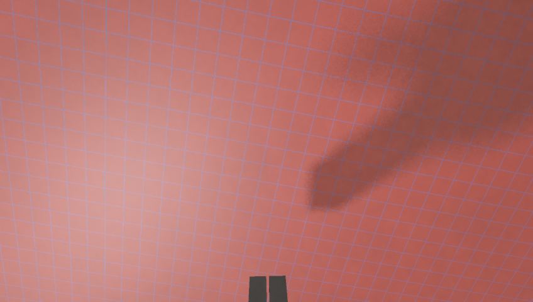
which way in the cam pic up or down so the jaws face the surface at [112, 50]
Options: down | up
up
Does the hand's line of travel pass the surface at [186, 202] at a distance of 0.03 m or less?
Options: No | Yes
No
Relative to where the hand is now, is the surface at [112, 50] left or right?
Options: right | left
left
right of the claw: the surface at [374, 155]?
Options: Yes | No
Yes
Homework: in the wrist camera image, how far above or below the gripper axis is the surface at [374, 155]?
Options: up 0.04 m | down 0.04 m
up 0.04 m
